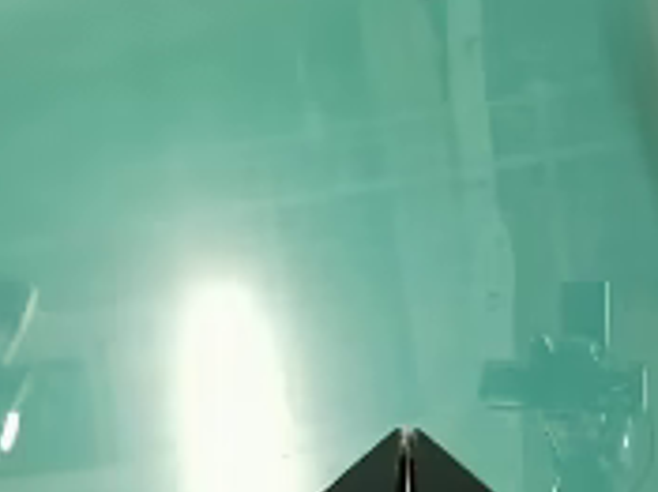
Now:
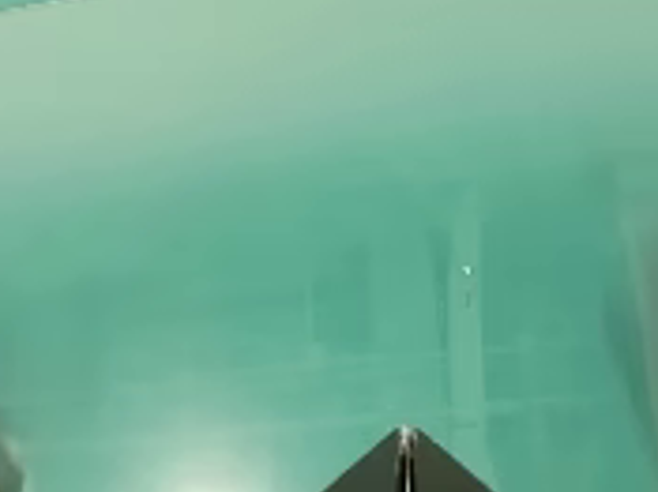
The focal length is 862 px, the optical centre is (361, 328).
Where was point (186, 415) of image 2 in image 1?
[99, 219]
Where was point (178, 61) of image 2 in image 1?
out of view
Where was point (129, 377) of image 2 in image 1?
[25, 179]
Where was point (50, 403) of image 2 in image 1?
out of view
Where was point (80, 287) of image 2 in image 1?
out of view
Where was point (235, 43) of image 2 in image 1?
out of view
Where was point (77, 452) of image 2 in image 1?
out of view
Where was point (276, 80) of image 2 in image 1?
out of view
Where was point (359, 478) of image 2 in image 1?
on the gripper
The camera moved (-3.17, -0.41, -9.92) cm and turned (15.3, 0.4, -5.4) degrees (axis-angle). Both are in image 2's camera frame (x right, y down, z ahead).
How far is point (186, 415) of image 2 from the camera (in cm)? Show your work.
Match in image 1: (99, 219)
Lens distortion: small
Without the rotation = (99, 219) rotated by (-15.3, -0.4, 5.4) degrees = (93, 426)
Parallax in x = 93 - 186 = -93 px
Pixels from centre = 93 - 361 = -268 px
Depth = (focal length · move right - pixels from centre · move ahead) / parallax = (862 · (-3.17) - (-268) · (-9.92)) / (-93) = (-2732.54 - 2658.56) / (-93) = -5391.1 / (-93) = 58.0 cm
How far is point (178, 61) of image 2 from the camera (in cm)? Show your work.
Match in image 1: out of view, so can't triangulate
Depth by eye ≈ 64.6 cm
